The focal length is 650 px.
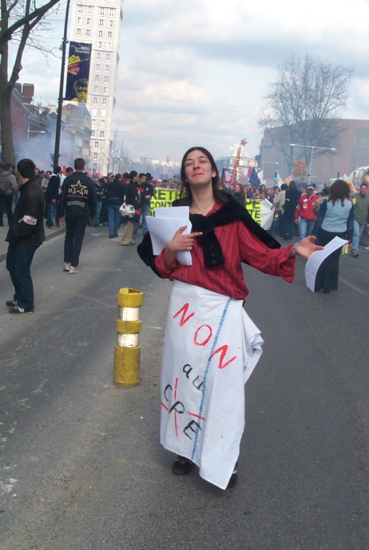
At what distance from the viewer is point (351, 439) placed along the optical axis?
14.7ft

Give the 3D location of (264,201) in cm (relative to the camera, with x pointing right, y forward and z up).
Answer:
(255, 2049, 234)

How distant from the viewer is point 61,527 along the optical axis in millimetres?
3164

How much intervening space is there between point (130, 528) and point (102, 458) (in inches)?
33.3

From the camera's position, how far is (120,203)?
18349 mm

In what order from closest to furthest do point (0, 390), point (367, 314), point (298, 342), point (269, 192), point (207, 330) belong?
point (207, 330) < point (0, 390) < point (298, 342) < point (367, 314) < point (269, 192)

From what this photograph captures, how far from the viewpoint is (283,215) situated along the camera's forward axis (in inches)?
857

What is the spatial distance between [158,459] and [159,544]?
0.98m

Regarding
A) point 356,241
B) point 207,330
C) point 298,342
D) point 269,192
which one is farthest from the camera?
point 269,192

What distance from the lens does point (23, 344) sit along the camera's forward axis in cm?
667

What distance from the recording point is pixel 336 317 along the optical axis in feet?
29.2

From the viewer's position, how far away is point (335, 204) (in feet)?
36.2

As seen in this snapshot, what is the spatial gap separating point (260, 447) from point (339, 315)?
506 cm

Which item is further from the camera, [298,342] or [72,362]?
[298,342]

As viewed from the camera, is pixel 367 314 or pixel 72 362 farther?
pixel 367 314

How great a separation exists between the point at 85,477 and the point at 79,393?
4.96 ft

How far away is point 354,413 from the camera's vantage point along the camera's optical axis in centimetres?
499

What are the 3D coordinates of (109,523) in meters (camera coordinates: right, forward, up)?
(-0.37, 3.22, -1.22)

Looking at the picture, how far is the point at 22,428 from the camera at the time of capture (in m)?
4.42

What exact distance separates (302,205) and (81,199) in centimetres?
839

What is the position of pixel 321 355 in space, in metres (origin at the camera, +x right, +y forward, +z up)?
(1.42, 6.72, -0.84)

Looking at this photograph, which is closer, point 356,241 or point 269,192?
point 356,241

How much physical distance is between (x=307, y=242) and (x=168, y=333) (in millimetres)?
904
